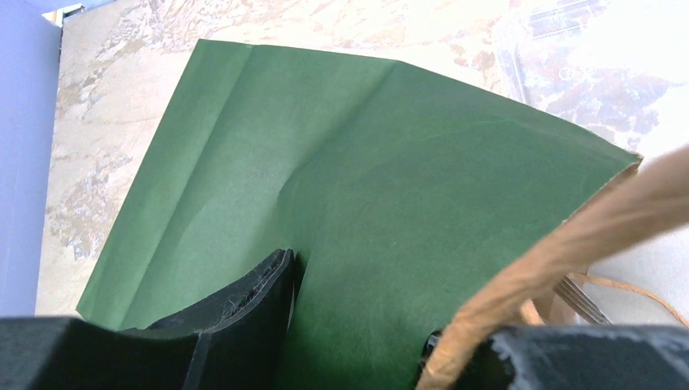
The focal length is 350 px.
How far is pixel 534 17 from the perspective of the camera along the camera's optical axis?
0.293 meters

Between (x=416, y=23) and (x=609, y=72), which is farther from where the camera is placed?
(x=416, y=23)

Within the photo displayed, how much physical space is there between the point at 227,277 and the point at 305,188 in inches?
2.78

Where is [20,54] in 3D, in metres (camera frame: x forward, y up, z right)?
(0.454, 0.189, -0.430)

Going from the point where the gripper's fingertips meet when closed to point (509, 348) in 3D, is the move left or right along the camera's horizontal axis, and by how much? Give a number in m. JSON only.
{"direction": "right", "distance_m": 0.023}

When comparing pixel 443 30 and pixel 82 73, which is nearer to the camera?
pixel 443 30

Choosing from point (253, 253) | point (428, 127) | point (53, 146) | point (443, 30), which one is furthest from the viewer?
point (53, 146)

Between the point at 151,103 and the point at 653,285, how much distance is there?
489 millimetres

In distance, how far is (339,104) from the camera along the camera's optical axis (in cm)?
19.8

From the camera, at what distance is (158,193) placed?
233 millimetres

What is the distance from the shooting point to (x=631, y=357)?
0.104 feet

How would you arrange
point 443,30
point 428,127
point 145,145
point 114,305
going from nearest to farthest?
point 428,127
point 114,305
point 443,30
point 145,145

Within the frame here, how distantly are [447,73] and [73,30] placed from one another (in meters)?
0.489

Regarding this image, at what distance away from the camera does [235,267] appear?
0.194 m

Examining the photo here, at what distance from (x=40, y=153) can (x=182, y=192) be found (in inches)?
13.97

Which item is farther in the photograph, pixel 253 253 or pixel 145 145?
pixel 145 145

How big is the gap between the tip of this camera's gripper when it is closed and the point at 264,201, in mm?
68

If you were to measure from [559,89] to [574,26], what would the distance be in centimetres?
5.7

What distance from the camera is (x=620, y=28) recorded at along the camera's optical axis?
273 millimetres

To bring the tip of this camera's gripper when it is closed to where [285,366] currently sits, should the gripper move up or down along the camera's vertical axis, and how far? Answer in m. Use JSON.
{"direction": "down", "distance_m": 0.028}

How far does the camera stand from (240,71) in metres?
0.233

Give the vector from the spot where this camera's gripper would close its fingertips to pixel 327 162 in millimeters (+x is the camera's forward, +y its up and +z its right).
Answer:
(24, 41, -3)

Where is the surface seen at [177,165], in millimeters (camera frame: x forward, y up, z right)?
(233, 22, -115)

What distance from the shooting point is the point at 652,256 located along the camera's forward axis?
23.8cm

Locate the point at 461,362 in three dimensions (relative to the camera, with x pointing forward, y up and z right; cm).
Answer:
(4.6, -2.1, 1.5)

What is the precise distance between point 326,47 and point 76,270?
1.167 feet

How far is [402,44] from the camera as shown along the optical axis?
0.322 m
